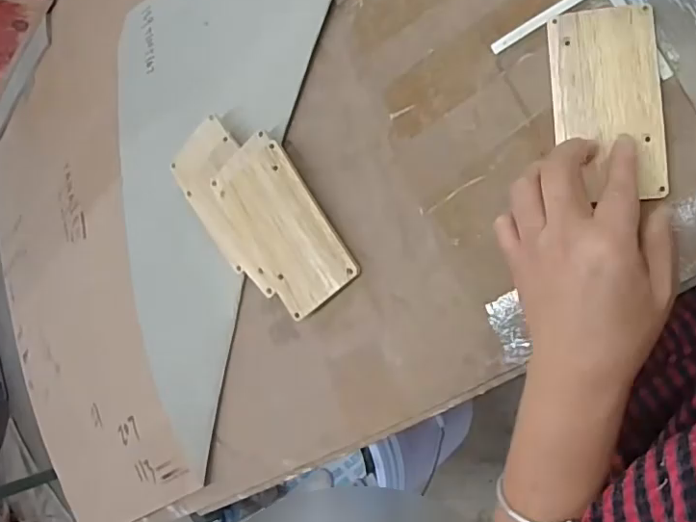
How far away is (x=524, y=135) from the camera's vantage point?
350 millimetres

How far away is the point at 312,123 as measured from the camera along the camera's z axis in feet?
1.442

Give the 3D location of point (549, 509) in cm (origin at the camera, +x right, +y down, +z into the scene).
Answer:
(10.0, 13.4, 28.5)

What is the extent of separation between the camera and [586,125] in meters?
0.318

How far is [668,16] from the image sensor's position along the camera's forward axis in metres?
0.291

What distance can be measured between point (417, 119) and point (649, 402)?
0.895 feet

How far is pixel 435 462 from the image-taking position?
950 mm

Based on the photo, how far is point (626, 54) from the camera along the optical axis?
11.89 inches

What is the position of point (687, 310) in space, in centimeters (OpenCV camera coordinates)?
(27.6, 4.2, 42.8)

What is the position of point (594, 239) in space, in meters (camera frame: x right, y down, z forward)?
(0.117, -0.011, 0.266)

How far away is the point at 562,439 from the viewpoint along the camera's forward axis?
0.915ft

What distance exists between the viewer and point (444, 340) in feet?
1.273

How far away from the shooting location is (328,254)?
42.0cm
